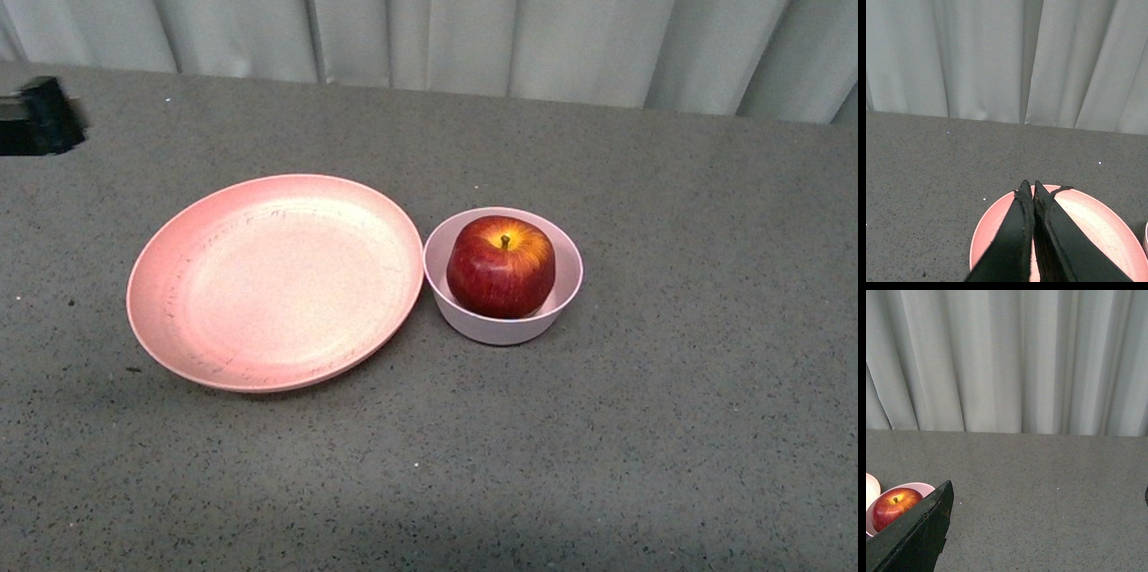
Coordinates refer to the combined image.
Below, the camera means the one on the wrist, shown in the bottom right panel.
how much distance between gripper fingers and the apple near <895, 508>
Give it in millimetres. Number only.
352

